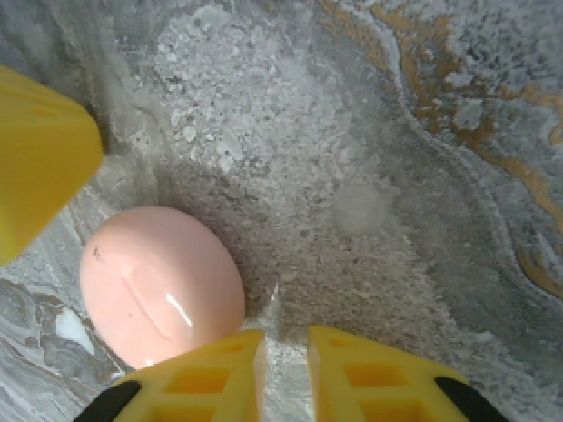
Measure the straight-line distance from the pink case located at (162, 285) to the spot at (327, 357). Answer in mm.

About 40 mm

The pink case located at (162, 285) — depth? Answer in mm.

About 78 mm

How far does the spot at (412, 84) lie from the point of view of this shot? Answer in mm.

About 67 mm

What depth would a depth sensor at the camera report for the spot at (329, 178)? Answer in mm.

About 79 mm

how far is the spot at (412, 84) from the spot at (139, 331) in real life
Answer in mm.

About 84 mm

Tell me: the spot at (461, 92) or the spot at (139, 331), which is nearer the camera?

The spot at (461, 92)

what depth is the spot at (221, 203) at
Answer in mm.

About 93 mm

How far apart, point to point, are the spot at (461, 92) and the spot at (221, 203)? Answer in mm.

About 61 mm

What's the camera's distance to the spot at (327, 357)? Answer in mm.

About 71 mm

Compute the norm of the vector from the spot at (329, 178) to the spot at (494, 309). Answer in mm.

About 46 mm

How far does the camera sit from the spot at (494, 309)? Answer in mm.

About 73 mm

